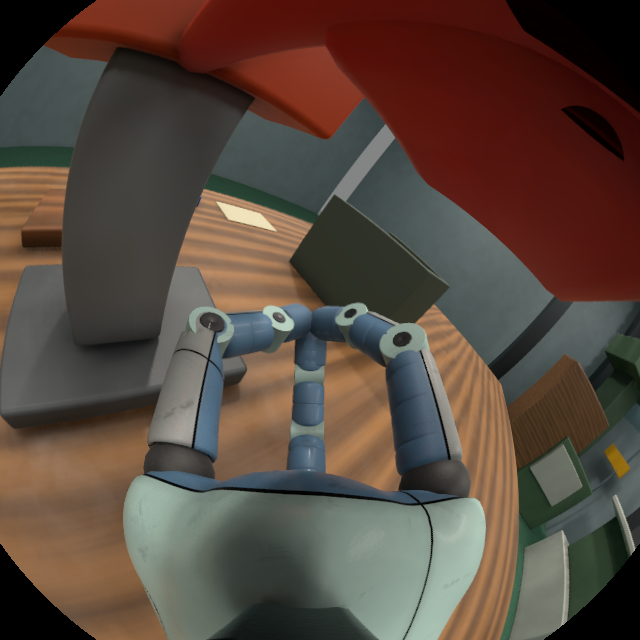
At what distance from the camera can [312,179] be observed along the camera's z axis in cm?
565.7

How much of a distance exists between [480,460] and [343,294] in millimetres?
426

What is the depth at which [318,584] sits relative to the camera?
0.044 ft

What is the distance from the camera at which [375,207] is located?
5.530 meters

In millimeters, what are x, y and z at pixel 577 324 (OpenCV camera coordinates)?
(5364, 94, 2764)

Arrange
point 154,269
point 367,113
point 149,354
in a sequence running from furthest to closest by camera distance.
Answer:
1. point 367,113
2. point 149,354
3. point 154,269

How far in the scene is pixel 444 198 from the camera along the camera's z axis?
14.535 ft

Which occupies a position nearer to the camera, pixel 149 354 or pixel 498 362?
pixel 149 354

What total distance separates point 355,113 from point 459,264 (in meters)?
4.685

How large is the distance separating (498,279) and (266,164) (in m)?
5.754

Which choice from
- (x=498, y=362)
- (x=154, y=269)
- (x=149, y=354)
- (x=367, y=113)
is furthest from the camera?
(x=367, y=113)

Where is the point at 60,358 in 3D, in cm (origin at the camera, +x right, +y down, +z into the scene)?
(-16.4, 2.4, 8.1)

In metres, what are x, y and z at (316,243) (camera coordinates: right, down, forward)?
(-0.006, -0.137, 0.407)

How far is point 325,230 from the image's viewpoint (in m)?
0.393

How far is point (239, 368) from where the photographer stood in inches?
6.99

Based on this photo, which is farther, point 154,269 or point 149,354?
point 149,354

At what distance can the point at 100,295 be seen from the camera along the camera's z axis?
8.9 cm

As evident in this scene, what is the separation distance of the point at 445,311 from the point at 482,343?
1115 millimetres

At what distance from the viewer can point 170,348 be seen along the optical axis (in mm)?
149

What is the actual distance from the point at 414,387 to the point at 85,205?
0.144m

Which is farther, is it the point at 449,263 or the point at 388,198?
the point at 388,198

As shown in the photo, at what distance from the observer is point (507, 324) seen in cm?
385.1

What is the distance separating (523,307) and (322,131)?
216.58 inches
